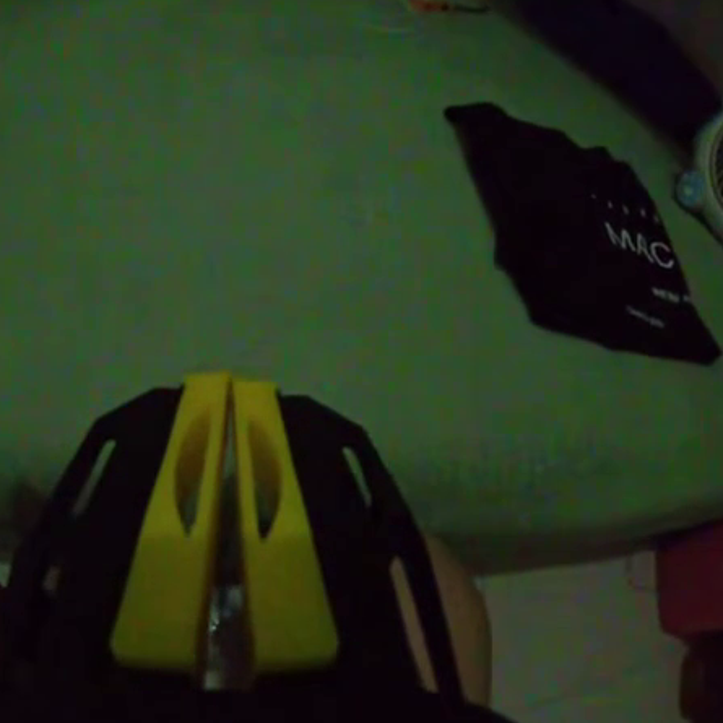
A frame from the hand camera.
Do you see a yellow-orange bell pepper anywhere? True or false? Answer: False.
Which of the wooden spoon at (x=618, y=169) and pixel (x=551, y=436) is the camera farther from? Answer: Can't see any wooden spoon.
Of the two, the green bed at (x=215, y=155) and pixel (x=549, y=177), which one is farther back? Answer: Pixel (x=549, y=177).
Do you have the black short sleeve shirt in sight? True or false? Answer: True.
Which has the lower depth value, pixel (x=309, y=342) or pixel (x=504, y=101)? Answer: Pixel (x=309, y=342).
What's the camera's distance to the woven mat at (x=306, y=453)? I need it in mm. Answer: Not in frame.
